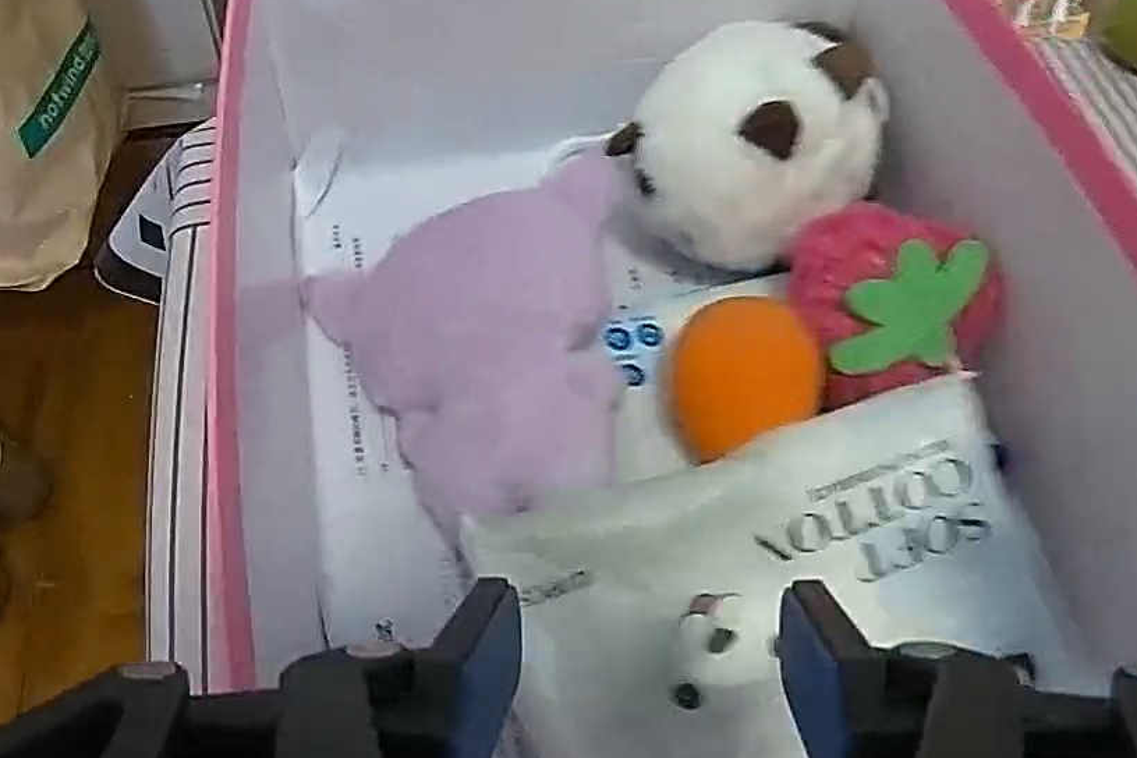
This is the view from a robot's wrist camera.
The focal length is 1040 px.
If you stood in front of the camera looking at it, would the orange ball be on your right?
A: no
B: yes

A

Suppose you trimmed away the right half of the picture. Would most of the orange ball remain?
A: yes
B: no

B

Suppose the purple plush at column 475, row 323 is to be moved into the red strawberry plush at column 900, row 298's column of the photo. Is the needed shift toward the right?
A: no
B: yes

B

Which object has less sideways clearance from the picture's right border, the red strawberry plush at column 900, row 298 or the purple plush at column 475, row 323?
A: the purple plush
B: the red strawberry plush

B

